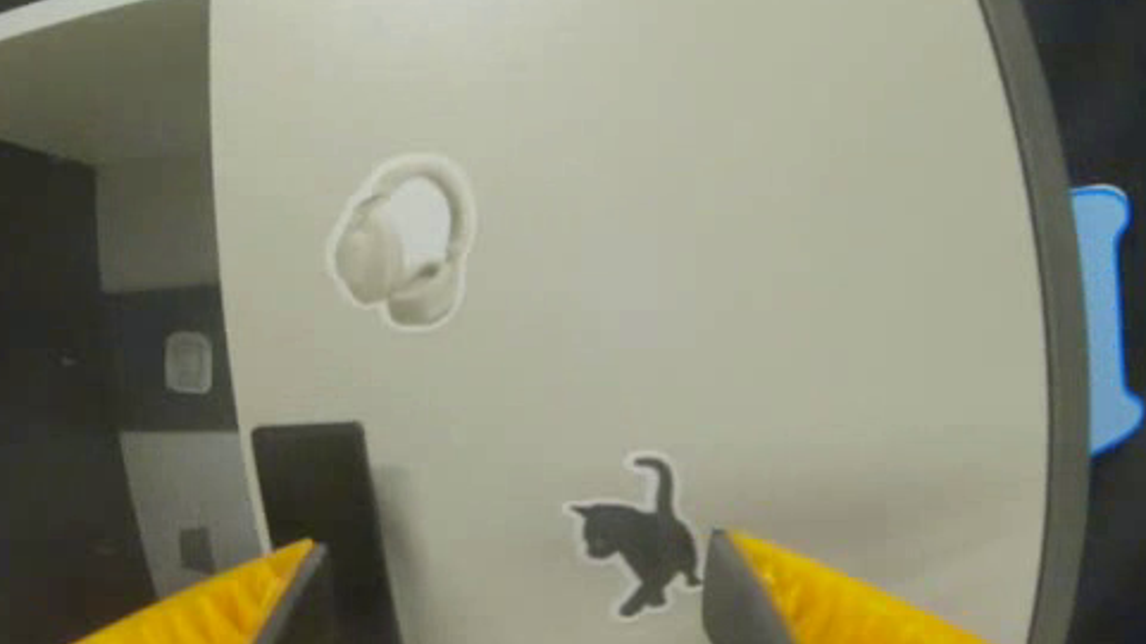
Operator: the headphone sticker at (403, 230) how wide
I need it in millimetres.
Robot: Approx. 38 mm.
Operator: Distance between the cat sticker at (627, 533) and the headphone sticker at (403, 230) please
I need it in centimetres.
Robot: Approx. 11.7 cm.
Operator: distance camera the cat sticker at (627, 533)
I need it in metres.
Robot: Approx. 0.202 m.
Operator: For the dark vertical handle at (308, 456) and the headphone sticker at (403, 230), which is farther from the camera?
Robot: The headphone sticker.
